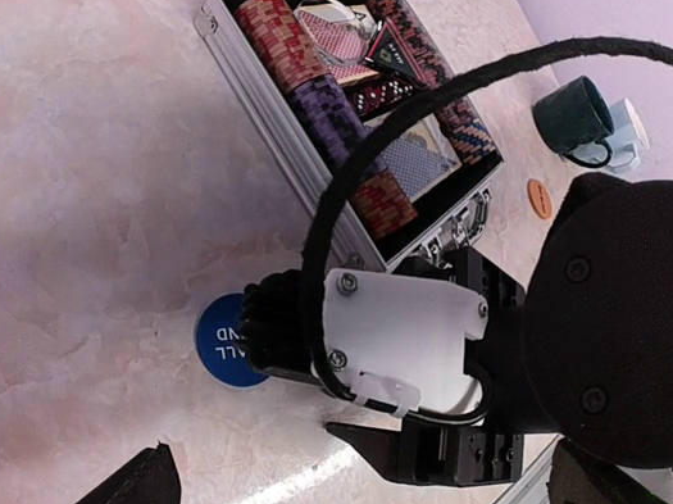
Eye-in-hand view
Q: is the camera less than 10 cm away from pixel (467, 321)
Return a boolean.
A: false
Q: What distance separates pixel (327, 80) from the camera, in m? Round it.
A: Roughly 0.26 m from the viewpoint.
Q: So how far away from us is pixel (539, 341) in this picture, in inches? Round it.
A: 3 in or so.
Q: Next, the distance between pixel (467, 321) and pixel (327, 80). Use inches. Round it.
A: Best guess: 7 in.
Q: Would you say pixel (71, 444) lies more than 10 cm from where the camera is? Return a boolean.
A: true
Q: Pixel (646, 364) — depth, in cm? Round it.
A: Around 7 cm.
